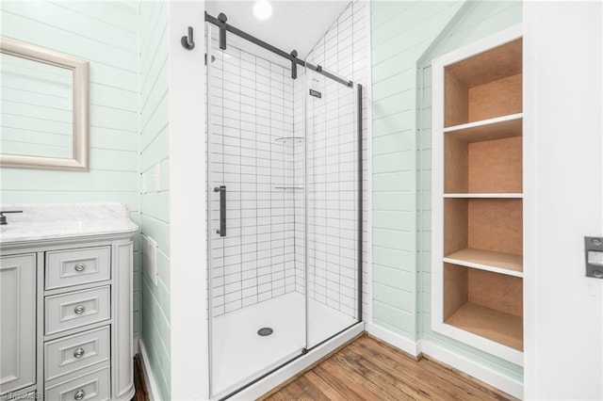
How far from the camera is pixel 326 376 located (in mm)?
1560

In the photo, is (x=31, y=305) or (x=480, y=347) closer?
(x=31, y=305)

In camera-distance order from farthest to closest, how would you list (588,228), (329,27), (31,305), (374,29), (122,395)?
(329,27) → (374,29) → (122,395) → (31,305) → (588,228)

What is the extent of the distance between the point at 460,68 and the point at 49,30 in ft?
8.12

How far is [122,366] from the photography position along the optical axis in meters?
1.33

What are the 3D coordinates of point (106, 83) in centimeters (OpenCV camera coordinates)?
(-130, -78, 175)

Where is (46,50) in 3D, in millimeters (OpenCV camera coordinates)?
(-1506, -888, 1552)

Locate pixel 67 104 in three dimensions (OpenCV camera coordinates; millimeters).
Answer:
(-1446, -591, 1622)

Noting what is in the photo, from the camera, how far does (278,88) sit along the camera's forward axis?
2.66 meters

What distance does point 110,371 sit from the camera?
4.24ft

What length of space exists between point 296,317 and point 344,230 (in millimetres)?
866

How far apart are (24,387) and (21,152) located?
1.21 metres

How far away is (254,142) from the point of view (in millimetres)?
2498

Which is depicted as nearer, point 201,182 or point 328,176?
point 201,182

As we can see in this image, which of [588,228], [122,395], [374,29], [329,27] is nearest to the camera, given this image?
[588,228]

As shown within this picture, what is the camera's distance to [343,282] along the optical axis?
2234 millimetres

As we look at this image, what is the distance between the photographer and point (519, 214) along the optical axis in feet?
5.24

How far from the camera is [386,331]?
1.90 m

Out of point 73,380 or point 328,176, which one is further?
point 328,176

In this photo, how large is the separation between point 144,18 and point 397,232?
2.16 m

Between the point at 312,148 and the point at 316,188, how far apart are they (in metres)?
0.38

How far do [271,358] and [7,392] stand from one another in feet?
3.86

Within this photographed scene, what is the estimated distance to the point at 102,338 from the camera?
127cm
